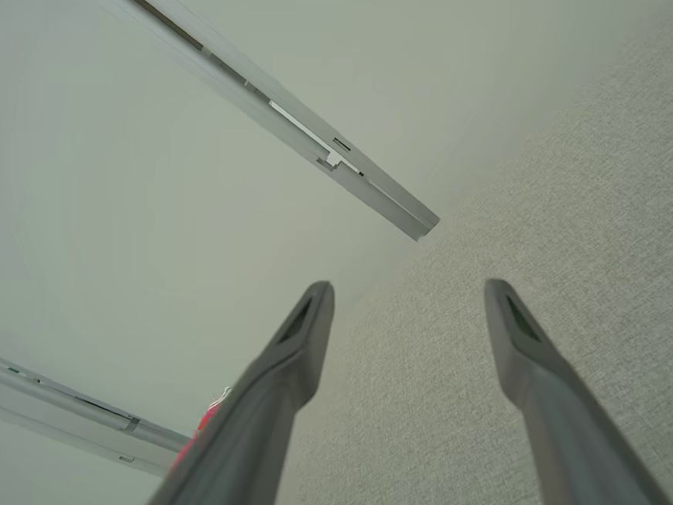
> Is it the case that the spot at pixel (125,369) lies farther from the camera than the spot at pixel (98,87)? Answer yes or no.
yes
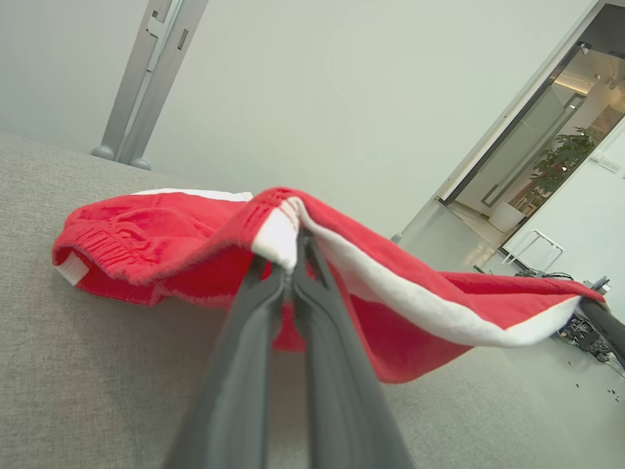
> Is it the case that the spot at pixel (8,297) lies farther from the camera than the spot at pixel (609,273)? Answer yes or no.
no
